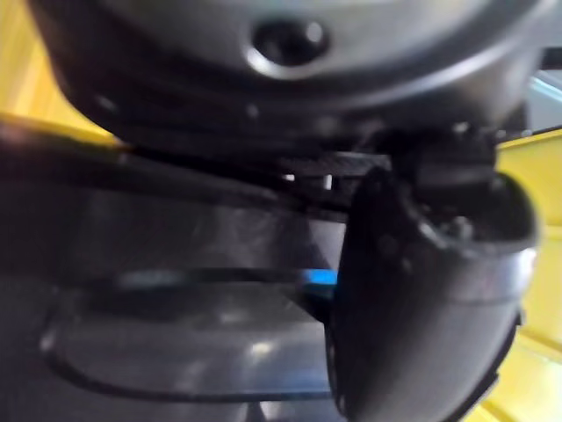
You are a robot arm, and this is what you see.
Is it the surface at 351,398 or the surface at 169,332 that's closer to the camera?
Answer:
The surface at 351,398.
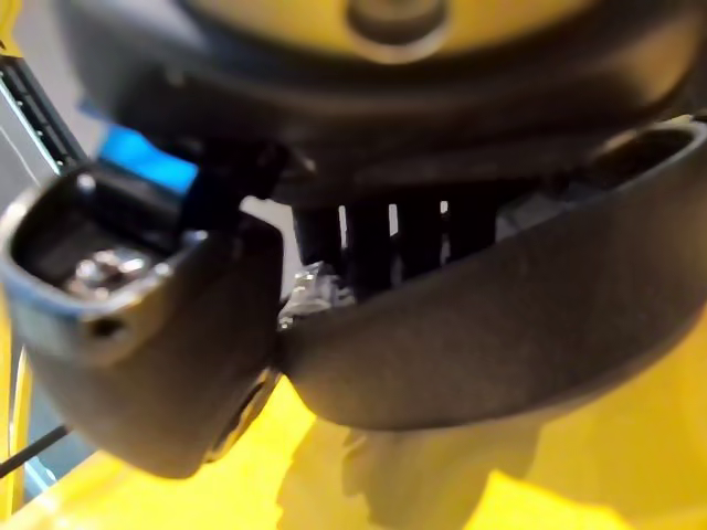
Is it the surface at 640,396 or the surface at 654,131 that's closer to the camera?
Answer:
The surface at 654,131.
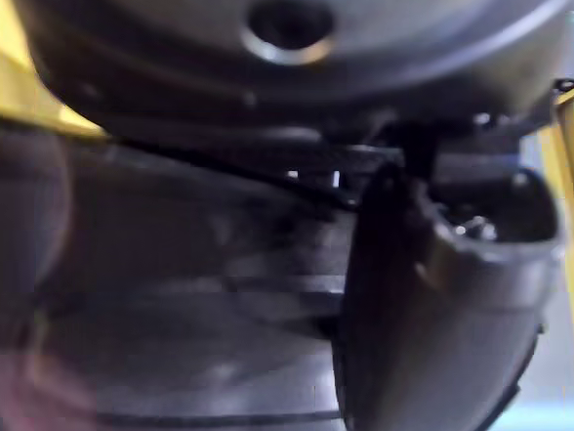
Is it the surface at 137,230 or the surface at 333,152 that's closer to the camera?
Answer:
The surface at 333,152.
